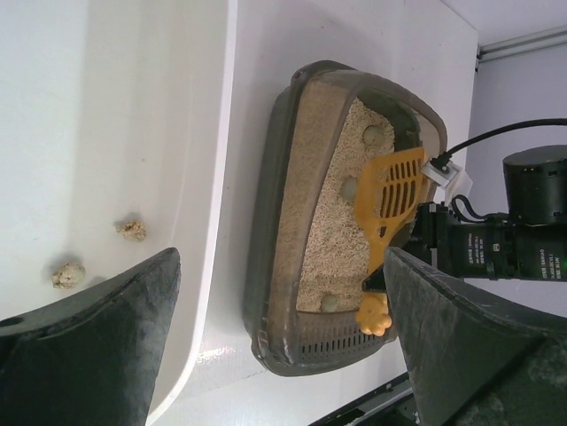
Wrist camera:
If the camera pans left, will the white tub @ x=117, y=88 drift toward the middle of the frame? Yes.
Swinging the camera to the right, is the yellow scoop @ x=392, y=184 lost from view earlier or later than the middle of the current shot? Later.
